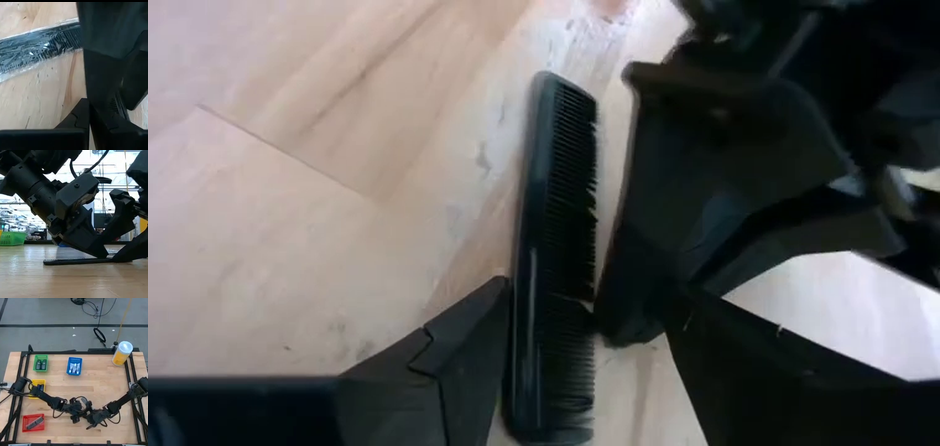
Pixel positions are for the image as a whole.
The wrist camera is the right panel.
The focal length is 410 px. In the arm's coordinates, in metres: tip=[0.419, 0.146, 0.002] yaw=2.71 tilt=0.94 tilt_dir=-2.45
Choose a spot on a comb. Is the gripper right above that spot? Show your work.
Comb: at (550, 273)
Where the gripper would land: (578, 299)
Offset right in the picture ~ -0.009 m
Offset up in the picture ~ 0.006 m
Picture right, in the arm's axes = (cos(yaw), sin(yaw)) = (cos(2.71), sin(2.71)) = (-0.908, 0.418)
Picture up, in the arm's axes = (-sin(yaw), cos(yaw)) = (-0.418, -0.908)
Move = offset right * picture right + offset up * picture up = -0.009 * (-0.908, 0.418) + 0.006 * (-0.418, -0.908) = (0.006, -0.009) m
Target = tip + move = (0.419, 0.146) + (0.006, -0.009) = (0.425, 0.137) m
Length of the move = sqrt(0.006**2 + (-0.009)**2) = 0.011 m
Lined up (within 0.02 m)? 0.011 < 0.02, so yes
